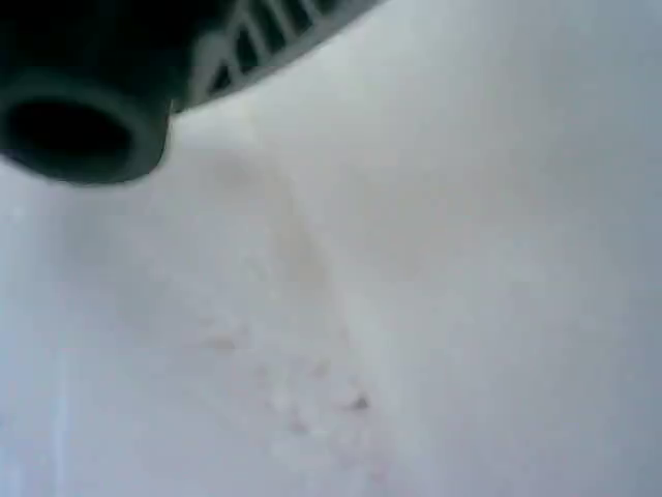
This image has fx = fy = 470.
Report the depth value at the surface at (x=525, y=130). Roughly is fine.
It's 14 cm away.

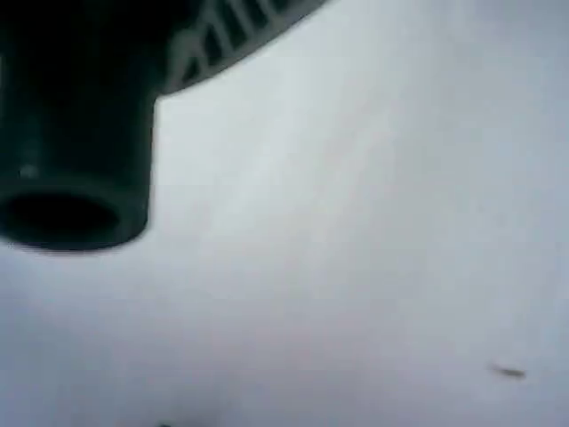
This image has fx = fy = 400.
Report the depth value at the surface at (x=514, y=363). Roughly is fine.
It's 22 cm away.

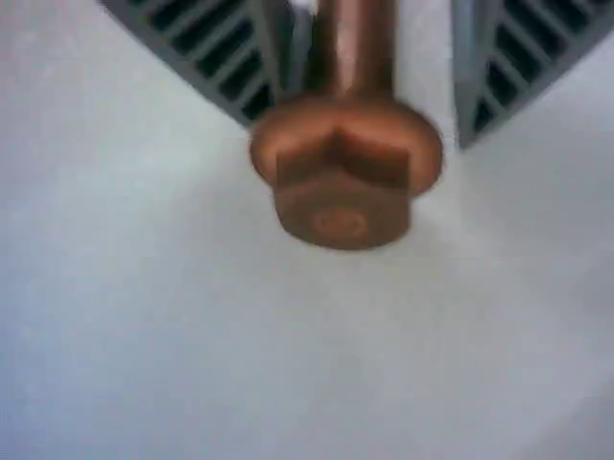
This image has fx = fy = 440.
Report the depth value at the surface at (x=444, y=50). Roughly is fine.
It's 10 cm away.

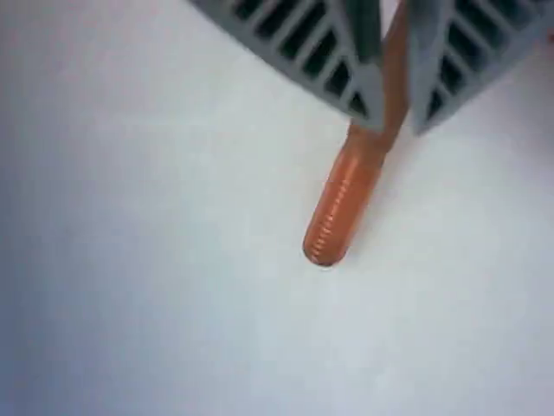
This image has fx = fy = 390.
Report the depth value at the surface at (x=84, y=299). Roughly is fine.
It's 16 cm away.

